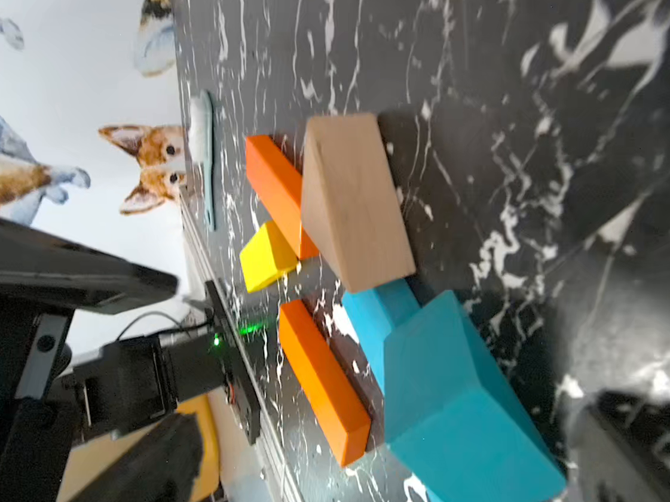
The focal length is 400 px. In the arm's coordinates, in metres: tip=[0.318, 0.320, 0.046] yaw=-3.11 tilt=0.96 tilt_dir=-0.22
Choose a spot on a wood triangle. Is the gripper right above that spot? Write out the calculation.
Wood triangle: pixel (360, 206)
Going straight down, the gripper lands at: (418, 416)
Error right in the image ≈ -0.050 m
Error up in the image ≈ 0.037 m
Image right, in the arm's axes = (cos(yaw), sin(yaw)) = (cos(-3.11), sin(-3.11)) = (-1.000, -0.032)
Image up, in the arm's axes = (-sin(yaw), cos(yaw)) = (0.032, -1.000)
Move = error right × image right + error up × image up = -0.050 × (-1.000, -0.032) + 0.037 × (0.032, -1.000) = (0.051, -0.035) m
New position = tip + move = (0.318, 0.320) + (0.051, -0.035) = (0.369, 0.285) m
Distance to move = √(0.051² + (-0.035)²) = 0.062 m
Lined up (within 0.02 m)? 0.062 ≥ 0.02, so no
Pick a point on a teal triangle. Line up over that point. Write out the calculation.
Teal triangle: pixel (465, 399)
Going straight down, the gripper lands at: (418, 416)
Error right in the image ≈ 0.009 m
Error up in the image ≈ 0.007 m
Image right, in the arm's axes = (cos(yaw), sin(yaw)) = (cos(-3.11), sin(-3.11)) = (-1.000, -0.032)
Image up, in the arm's axes = (-sin(yaw), cos(yaw)) = (0.032, -1.000)
Move = error right × image right + error up × image up = 0.009 × (-1.000, -0.032) + 0.007 × (0.032, -1.000) = (-0.009, -0.007) m
New position = tip + move = (0.318, 0.320) + (-0.009, -0.007) = (0.309, 0.313) m
Distance to move = √((-0.009)² + (-0.007)²) = 0.011 m
Lined up before the move (within 0.02 m)? 0.011 < 0.02, so yes
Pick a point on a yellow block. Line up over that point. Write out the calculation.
Yellow block: pixel (265, 255)
Going straight down, the gripper lands at: (418, 416)
Error right in the image ≈ -0.175 m
Error up in the image ≈ -0.020 m (as if seen from straight overhead; perspective puts the point's pixel above the landing spot)
Image right, in the arm's axes = (cos(yaw), sin(yaw)) = (cos(-3.11), sin(-3.11)) = (-1.000, -0.032)
Image up, in the arm's axes = (-sin(yaw), cos(yaw)) = (0.032, -1.000)
Move = error right × image right + error up × image up = -0.175 × (-1.000, -0.032) + (-0.020) × (0.032, -1.000) = (0.174, 0.026) m
New position = tip + move = (0.318, 0.320) + (0.174, 0.026) = (0.492, 0.346) m
Distance to move = √(0.174² + 0.026²) = 0.176 m
Lined up before the move (within 0.02 m)? 0.176 ≥ 0.02, so no
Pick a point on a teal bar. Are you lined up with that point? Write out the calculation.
Teal bar: pixel (373, 322)
Going straight down, the gripper lands at: (418, 416)
Error right in the image ≈ -0.047 m
Error up in the image ≈ -0.005 m (as if seen from straight overhead; perspective puts the point's pixel above the landing spot)
Image right, in the arm's axes = (cos(yaw), sin(yaw)) = (cos(-3.11), sin(-3.11)) = (-1.000, -0.032)
Image up, in the arm's axes = (-sin(yaw), cos(yaw)) = (0.032, -1.000)
Move = error right × image right + error up × image up = -0.047 × (-1.000, -0.032) + (-0.005) × (0.032, -1.000) = (0.047, 0.007) m
New position = tip + move = (0.318, 0.320) + (0.047, 0.007) = (0.365, 0.327) m
Distance to move = √(0.047² + 0.007²) = 0.048 m
Lined up (within 0.02 m)? 0.048 ≥ 0.02, so no
